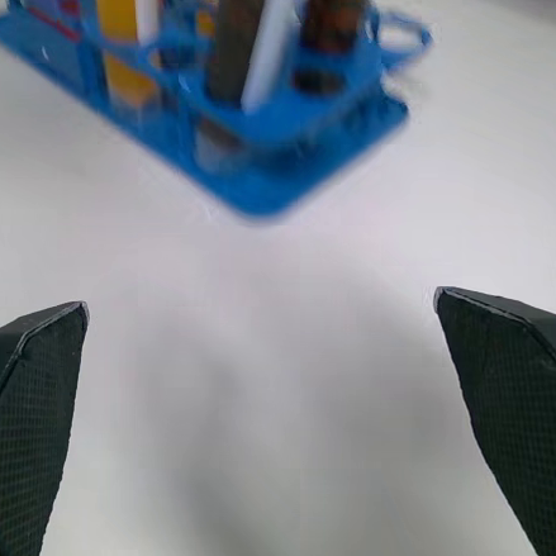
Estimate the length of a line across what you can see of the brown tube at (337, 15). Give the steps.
Real size: about 2.3 cm
Opposite edges: (308, 10), (360, 20)
Size in the image = sqrt((360 - 308)^2 + (20 - 10)^2) = 53 px
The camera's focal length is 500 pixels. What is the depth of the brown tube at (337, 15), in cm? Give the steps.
Distance = focal length * real size / size in the image = 500 * 2.3 / 53 = 21.7 cm
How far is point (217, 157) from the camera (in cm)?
21.8
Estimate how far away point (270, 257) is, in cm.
21.2
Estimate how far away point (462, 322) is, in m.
0.091
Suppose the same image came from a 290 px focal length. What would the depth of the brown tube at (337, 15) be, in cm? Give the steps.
Distance = focal length * real size / size in the image = 290 * 2.3 / 53 = 12.6 cm
